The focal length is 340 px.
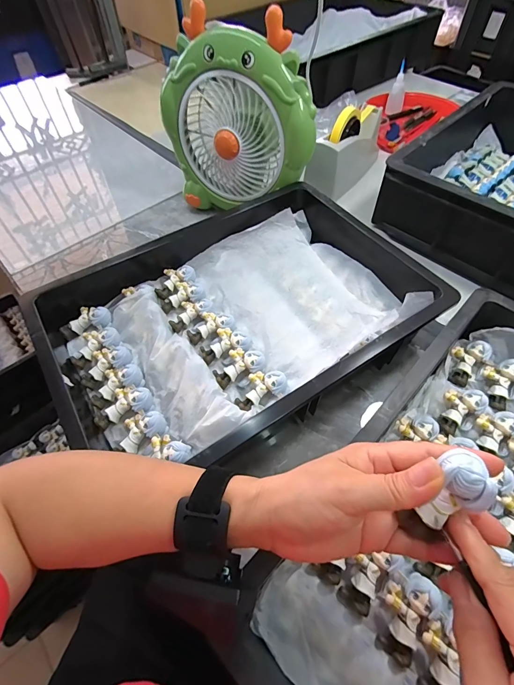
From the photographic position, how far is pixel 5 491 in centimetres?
23.1

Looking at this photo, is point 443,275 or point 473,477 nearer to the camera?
point 473,477

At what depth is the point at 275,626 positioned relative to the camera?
0.28m

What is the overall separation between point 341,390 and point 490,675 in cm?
29.1

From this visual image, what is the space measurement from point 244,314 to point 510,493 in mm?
343

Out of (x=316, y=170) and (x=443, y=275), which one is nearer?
(x=443, y=275)

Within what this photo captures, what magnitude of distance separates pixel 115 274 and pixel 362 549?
0.43m

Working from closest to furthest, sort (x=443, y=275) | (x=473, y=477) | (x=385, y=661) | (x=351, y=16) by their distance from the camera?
(x=473, y=477), (x=385, y=661), (x=443, y=275), (x=351, y=16)

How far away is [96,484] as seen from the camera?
0.24 m

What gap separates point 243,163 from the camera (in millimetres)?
551

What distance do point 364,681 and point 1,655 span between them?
117.6 centimetres

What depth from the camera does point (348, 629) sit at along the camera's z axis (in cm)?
27.9

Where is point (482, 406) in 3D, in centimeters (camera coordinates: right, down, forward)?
(24.4, 6.9, 36.6)

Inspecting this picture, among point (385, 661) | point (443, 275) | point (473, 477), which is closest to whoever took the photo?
point (473, 477)

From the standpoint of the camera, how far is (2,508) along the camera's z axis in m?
0.23

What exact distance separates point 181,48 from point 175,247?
10.87 inches

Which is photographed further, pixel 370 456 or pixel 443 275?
pixel 443 275

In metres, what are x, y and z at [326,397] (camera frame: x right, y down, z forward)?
(0.089, 0.071, 0.432)

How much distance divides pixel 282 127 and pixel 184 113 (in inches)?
6.88

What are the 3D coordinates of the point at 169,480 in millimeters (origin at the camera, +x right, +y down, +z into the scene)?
(-61, 96, 236)

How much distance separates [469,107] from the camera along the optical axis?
610 mm

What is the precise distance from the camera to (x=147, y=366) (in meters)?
0.41

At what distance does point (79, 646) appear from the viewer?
1.365 feet
